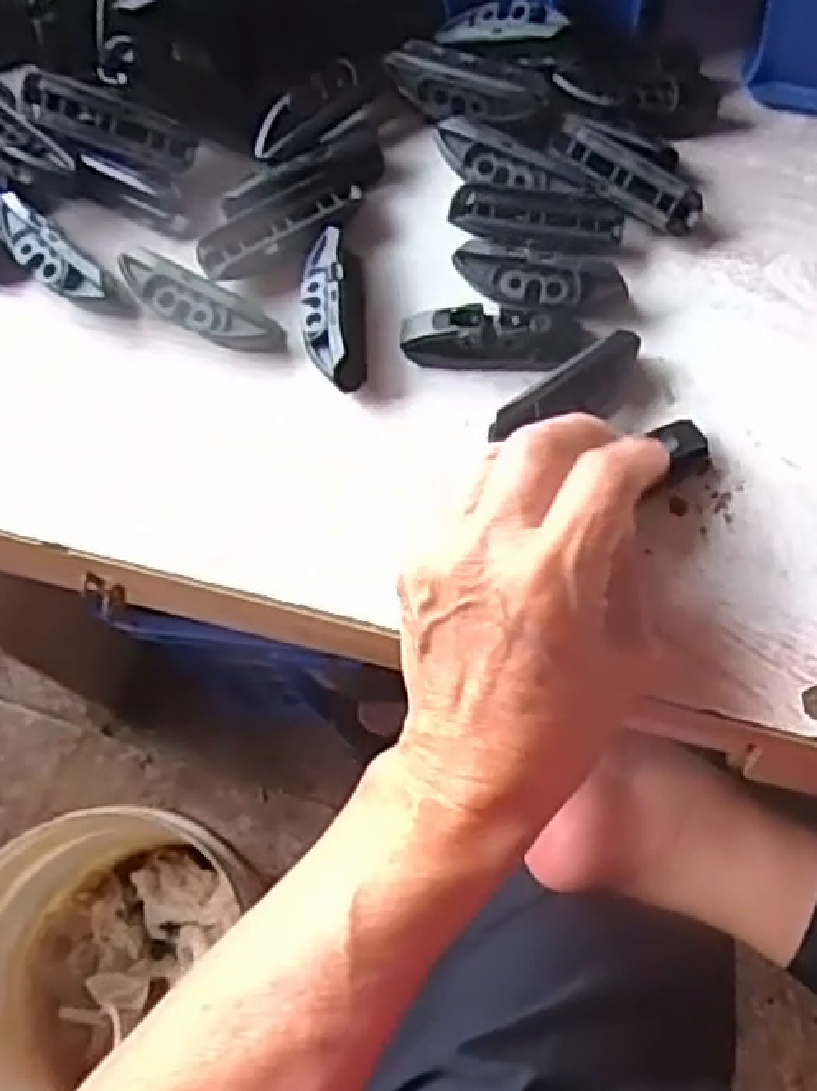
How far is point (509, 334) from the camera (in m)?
0.40
